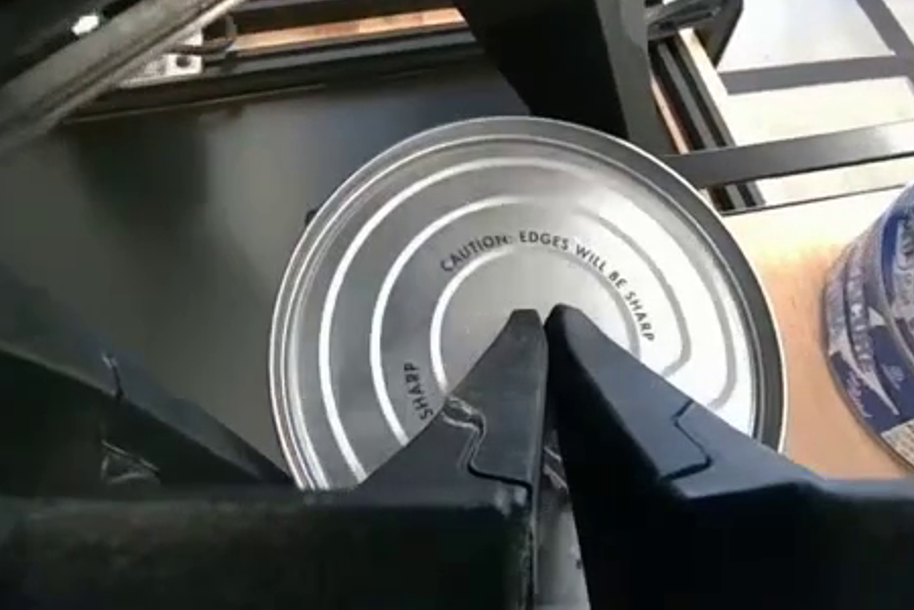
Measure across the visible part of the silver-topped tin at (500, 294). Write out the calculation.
Real size ≈ 8.6 cm
Edge pixels: (274, 316), (751, 271)
Apparent size = √((751 − 274)² + (316 − 271)²) = 479 px
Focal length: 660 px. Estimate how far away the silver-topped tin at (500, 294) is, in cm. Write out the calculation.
Distance from the camera = focal length × real size ÷ apparent size = 660 × 8.6 ÷ 479 = 11.8 cm
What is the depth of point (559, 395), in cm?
9.5
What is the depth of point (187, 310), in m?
0.296
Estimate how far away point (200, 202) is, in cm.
31.9
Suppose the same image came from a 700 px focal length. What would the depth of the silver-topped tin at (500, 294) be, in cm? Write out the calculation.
Distance from the camera = focal length × real size ÷ apparent size = 700 × 8.6 ÷ 479 = 12.6 cm
